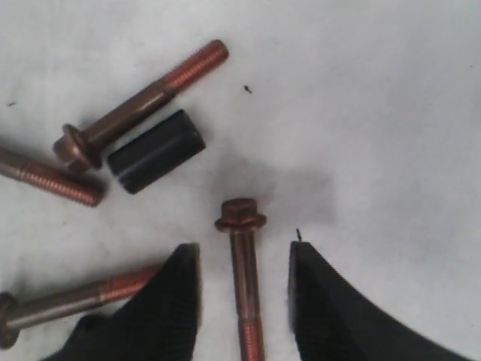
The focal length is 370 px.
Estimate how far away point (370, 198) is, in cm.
15.7
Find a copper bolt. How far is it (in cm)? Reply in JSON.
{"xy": [244, 277], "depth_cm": 14.4}
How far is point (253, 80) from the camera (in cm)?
15.1
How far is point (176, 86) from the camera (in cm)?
14.0
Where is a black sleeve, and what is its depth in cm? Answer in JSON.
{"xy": [155, 151], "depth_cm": 13.3}
